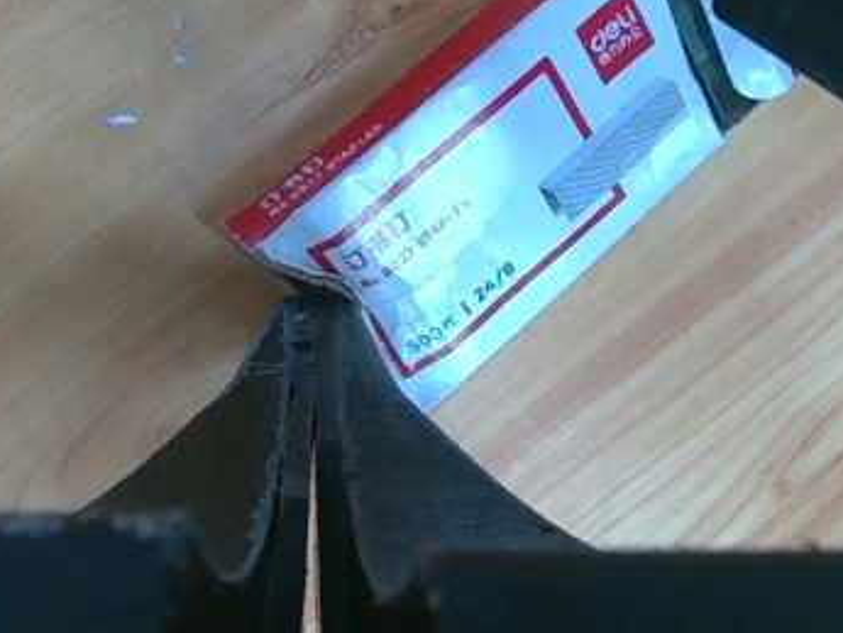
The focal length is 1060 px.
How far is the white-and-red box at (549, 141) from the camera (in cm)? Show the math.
Real span ~ 3.8 cm
Opposite edges: (458, 32), (626, 232)
Span in pixels = sqrt((626 - 458)**2 + (232 - 32)**2) = 261 px
Depth = focal length * real span / span in pixels = 1060 * 3.8 / 261 = 15.4 cm
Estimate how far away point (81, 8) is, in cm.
13.0
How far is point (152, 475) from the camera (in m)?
0.09
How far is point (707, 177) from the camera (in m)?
0.18
